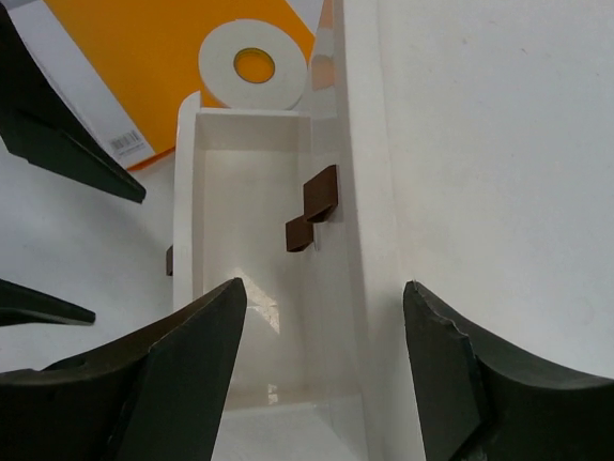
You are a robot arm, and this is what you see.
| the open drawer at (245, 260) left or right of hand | Left |
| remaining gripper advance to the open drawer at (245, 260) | 15.6 centimeters |
